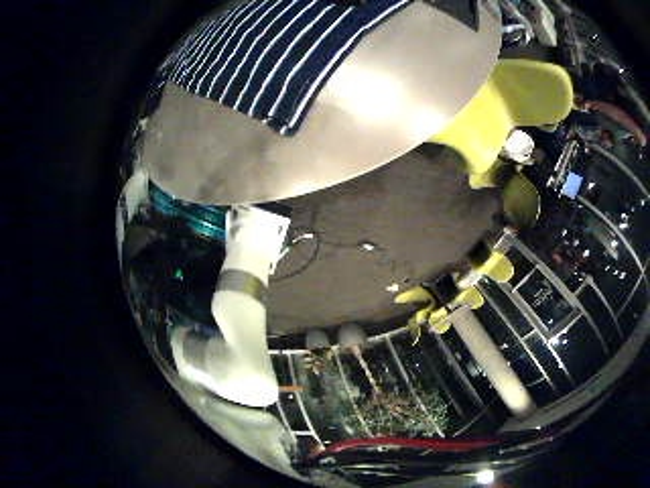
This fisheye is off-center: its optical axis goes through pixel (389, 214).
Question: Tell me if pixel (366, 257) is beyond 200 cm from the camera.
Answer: no

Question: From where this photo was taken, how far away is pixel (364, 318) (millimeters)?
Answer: Pixel (364, 318) sits about 2454 mm away.

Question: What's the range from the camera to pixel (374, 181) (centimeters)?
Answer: Around 111.9 cm.

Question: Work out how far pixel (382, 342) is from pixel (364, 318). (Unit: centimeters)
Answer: About 133.4 cm apart.

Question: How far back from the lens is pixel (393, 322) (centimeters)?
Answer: Its depth is about 317.9 cm.

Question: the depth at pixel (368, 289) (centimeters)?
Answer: It's about 191.7 cm away.

